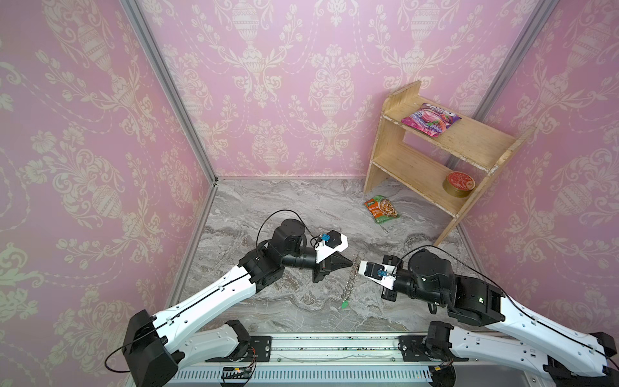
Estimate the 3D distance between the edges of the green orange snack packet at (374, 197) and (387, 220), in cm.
13.5
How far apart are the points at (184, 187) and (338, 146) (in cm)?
70.3
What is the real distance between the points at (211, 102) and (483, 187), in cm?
101.4
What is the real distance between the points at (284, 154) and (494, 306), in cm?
96.4
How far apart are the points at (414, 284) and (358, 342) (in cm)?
37.5
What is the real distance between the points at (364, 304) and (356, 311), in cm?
3.9
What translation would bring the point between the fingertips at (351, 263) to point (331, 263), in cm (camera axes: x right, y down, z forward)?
-5.7, -1.5, -5.0
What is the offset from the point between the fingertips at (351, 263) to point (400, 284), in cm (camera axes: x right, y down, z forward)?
9.4, 1.9, -10.5
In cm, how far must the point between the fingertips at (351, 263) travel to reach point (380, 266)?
14.5
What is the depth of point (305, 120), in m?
1.024
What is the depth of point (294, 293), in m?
0.862
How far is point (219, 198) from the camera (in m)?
1.153
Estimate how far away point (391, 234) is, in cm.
102.1
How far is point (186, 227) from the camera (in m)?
1.036
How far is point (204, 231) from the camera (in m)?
1.041
